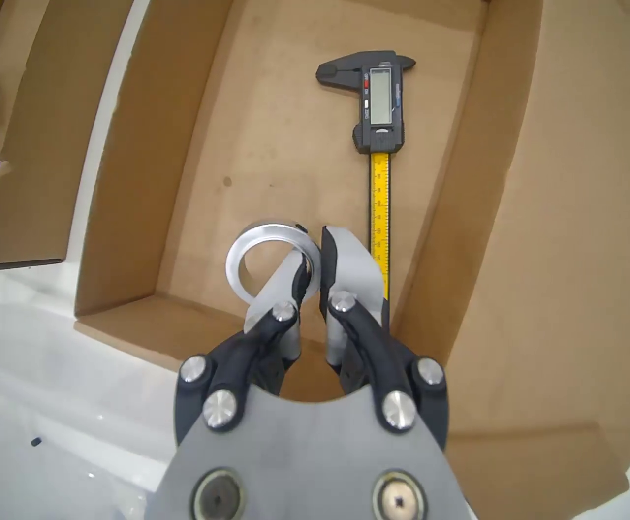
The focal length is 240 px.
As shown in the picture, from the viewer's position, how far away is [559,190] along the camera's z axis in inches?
4.48

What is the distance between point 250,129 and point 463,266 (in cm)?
17.7

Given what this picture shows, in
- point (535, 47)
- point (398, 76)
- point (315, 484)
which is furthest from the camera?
point (398, 76)

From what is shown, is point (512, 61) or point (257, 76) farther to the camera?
point (257, 76)

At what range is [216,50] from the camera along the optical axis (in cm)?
18.1

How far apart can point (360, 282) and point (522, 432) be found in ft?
0.433

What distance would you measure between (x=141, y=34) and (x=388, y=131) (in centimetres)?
16.2

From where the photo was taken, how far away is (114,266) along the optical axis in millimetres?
152

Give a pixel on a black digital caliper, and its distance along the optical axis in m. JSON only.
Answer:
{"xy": [382, 108], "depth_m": 0.162}

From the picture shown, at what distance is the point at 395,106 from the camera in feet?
0.531

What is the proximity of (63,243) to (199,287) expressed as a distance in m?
0.137

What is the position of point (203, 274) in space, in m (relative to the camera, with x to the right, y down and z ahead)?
(-0.091, 0.019, 0.192)

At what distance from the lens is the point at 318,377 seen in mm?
148

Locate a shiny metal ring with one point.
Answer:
(270, 230)

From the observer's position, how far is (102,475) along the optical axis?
21.2cm

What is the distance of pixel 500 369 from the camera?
11.7cm

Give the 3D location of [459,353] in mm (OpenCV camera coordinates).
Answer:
(73, 52, 116)

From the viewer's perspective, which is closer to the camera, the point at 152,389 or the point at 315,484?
the point at 315,484

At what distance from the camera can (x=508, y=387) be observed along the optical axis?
11.8 centimetres
